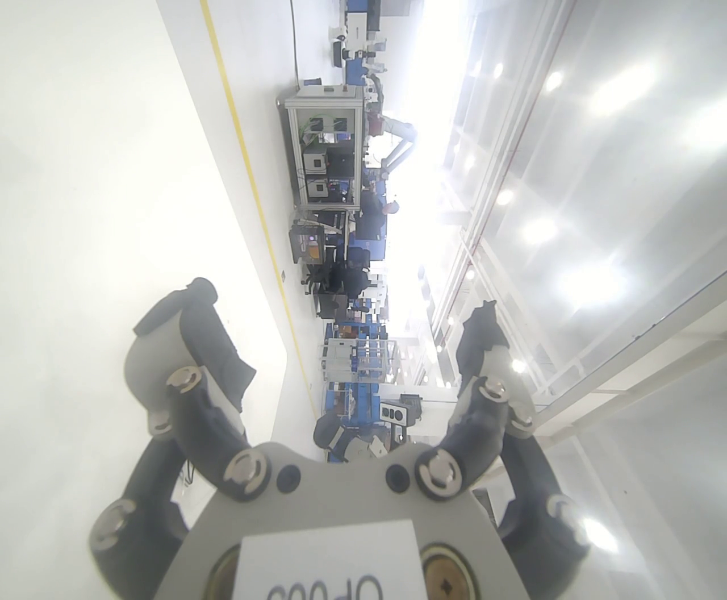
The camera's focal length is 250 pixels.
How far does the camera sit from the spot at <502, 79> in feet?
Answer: ~16.2 ft
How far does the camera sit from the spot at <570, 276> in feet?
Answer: ~11.6 ft
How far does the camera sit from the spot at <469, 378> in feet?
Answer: ~0.3 ft
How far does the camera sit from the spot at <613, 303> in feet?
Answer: ~9.3 ft
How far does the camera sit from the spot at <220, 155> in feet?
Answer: ~5.2 ft
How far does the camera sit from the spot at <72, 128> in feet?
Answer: ~0.7 ft
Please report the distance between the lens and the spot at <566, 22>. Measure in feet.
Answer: ~12.2 ft
